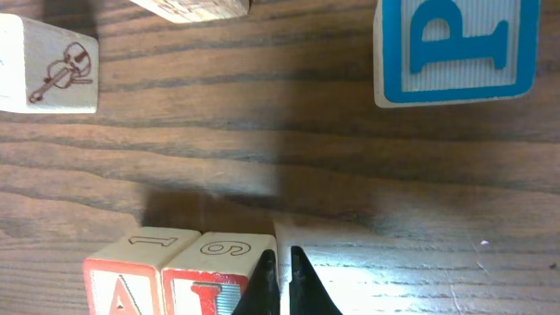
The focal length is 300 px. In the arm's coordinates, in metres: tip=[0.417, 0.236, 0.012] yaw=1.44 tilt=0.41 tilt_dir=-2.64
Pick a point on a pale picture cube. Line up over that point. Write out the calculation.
Pale picture cube: pixel (40, 58)
Going straight down, the gripper lands at: (287, 252)
Offset right in the picture ≈ -0.078 m
Offset up in the picture ≈ 0.068 m
Picture right, in the arm's axes = (cos(yaw), sin(yaw)) = (cos(1.44), sin(1.44)) = (0.130, 0.991)
Picture up, in the arm's axes = (-sin(yaw), cos(yaw)) = (-0.991, 0.130)
Move = offset right · picture right + offset up · picture up = -0.078 · (0.130, 0.991) + 0.068 · (-0.991, 0.130) = (-0.078, -0.068) m
Target = tip + move = (0.417, 0.236) + (-0.078, -0.068) = (0.339, 0.168) m
Distance to move = √((-0.078)² + (-0.068)²) = 0.103 m
Lined up already (within 0.02 m)? 0.103 ≥ 0.02, so no
